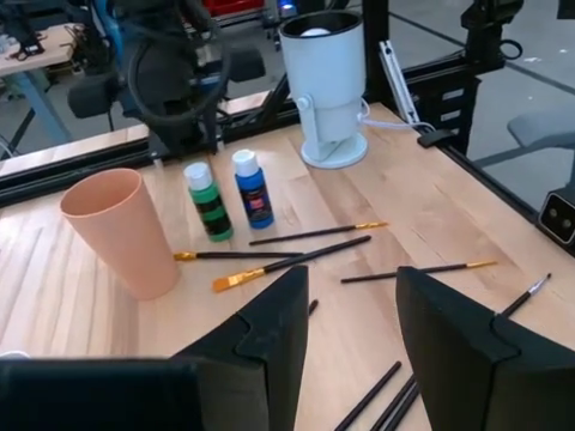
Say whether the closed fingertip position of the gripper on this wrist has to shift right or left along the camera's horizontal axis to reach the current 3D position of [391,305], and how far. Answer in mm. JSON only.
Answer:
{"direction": "right", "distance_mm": 84}

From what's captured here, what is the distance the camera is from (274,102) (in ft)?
2.243

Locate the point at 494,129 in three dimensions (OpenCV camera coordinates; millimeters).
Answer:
(1160, -481, 2083)

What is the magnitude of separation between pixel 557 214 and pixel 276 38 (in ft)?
13.817

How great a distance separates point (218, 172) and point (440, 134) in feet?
1.159

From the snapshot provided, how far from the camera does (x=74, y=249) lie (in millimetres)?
536

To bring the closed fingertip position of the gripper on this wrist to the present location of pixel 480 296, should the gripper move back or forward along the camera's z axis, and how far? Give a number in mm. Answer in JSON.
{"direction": "forward", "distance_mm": 256}

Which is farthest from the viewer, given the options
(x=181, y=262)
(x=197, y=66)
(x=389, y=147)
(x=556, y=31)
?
(x=556, y=31)

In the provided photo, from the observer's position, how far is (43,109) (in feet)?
6.965

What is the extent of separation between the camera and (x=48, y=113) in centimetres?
214.9

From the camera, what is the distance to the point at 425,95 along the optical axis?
740 millimetres

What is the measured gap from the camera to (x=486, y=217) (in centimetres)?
44.5

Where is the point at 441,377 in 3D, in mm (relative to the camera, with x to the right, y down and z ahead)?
(30, 32, 74)

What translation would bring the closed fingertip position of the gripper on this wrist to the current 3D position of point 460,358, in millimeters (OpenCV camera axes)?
(11, 5, -43)

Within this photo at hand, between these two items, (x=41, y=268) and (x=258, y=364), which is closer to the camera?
(x=258, y=364)

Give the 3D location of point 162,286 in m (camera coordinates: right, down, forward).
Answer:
(-0.137, 0.079, 0.439)

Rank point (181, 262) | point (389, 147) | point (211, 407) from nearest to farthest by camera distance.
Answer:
point (211, 407), point (181, 262), point (389, 147)

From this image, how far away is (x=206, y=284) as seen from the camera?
17.48 inches

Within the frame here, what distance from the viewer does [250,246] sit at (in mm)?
481

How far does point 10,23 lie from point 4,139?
161.8 centimetres

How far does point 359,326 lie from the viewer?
365 mm

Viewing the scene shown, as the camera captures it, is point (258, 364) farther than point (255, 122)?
No

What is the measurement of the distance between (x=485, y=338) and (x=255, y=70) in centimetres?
37.6

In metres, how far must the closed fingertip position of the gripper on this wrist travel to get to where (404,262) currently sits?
0.328

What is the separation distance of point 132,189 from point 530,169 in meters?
1.885

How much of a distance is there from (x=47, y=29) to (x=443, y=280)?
222.7 centimetres

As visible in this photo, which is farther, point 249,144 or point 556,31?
point 556,31
